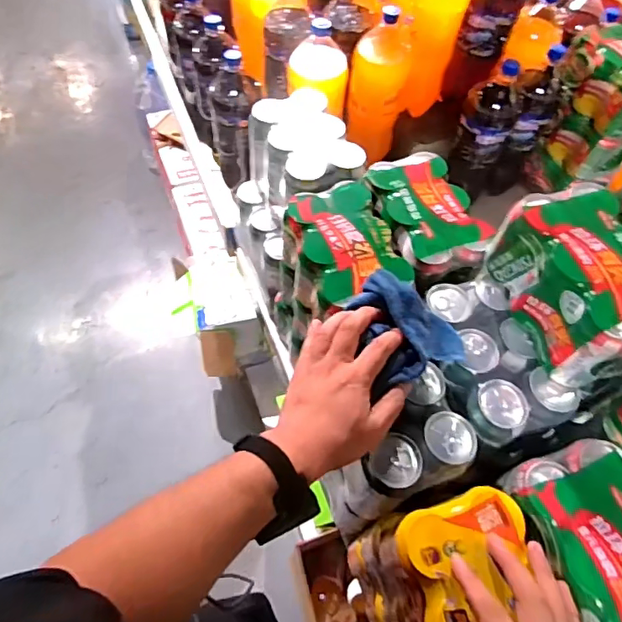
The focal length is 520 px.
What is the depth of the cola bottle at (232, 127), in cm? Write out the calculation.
Edge pixels: (226, 49), (235, 189)
Real size ≈ 29.8 cm
Size in pixels = √((235 − 226)² + (189 − 49)²) = 140 px
Depth = focal length × real size / size in pixels = 520 × 29.8 / 140 = 110.7 cm
